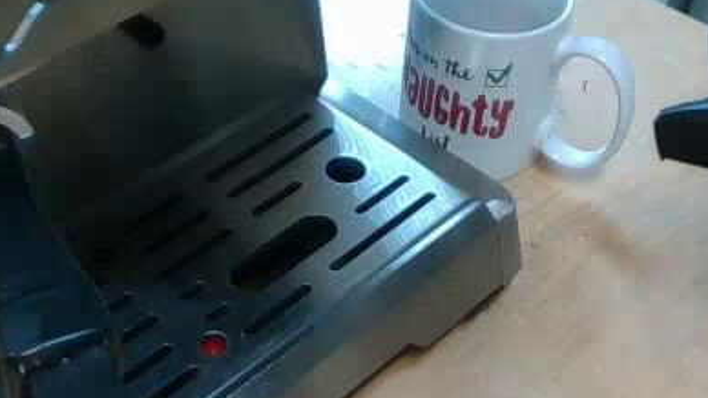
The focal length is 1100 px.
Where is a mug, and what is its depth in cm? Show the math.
Location: (489, 50)
Edge pixels: (404, 62), (626, 62)
Apparent size = 626 - 404 = 222 px
True size ≈ 10.8 cm
Distance from the camera = focal length · true size / apparent size = 1100 · 10.8 / 222 = 53.5 cm
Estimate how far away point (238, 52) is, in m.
0.49
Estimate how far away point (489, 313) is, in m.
0.52
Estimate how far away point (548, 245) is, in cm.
55.6
